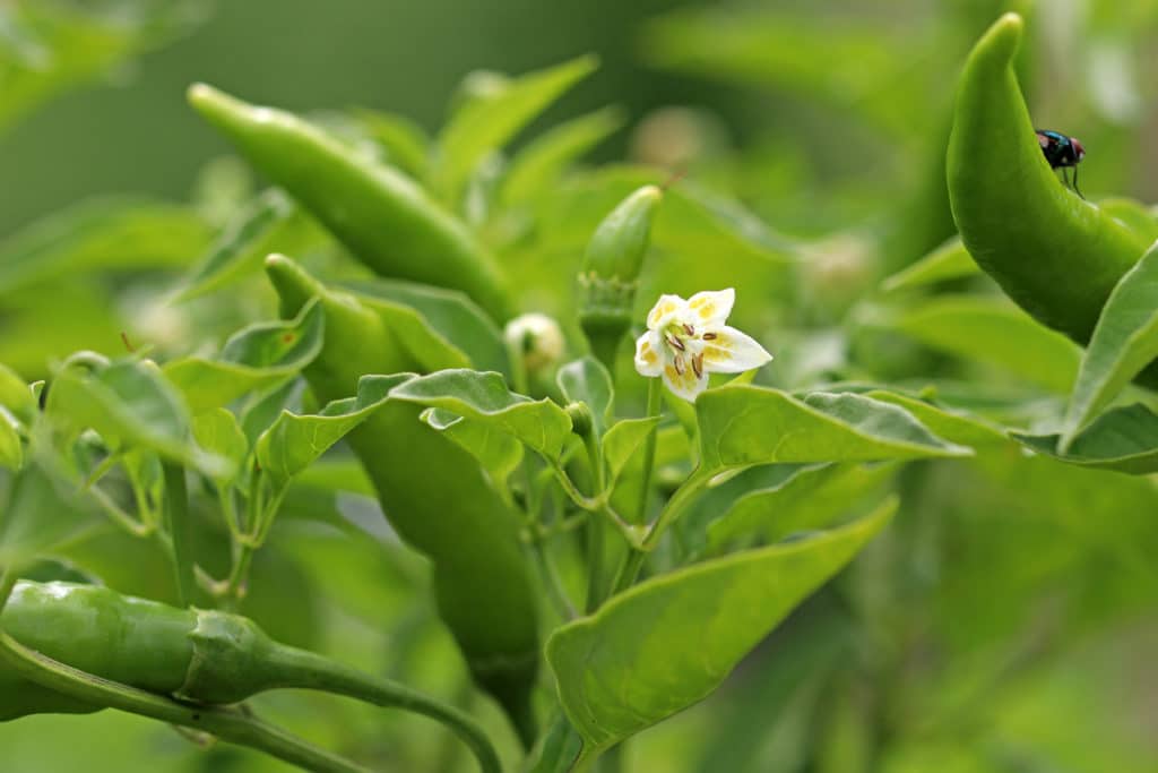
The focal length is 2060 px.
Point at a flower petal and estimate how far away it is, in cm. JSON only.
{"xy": [732, 351], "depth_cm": 26.2}
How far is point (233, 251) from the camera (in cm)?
31.6
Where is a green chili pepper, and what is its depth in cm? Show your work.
Position in the image: (433, 498)
Opposite edges: (277, 255), (534, 735)
Size in pixels = √((534 − 277)² + (735 − 255)²) = 544 px
Physical size ≈ 7.4 cm
Depth = focal length × physical size / size in pixels = 2060 × 7.4 / 544 = 28.0 cm
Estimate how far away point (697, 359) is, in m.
0.261
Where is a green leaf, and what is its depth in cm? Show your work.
Position in the image: (685, 630)
Opposite edges: (564, 704), (895, 509)
Size in pixels = √((895 − 564)² + (704 − 509)²) = 384 px
Physical size ≈ 4.4 cm
Depth = focal length × physical size / size in pixels = 2060 × 4.4 / 384 = 23.6 cm
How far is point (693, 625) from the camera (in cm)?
23.6
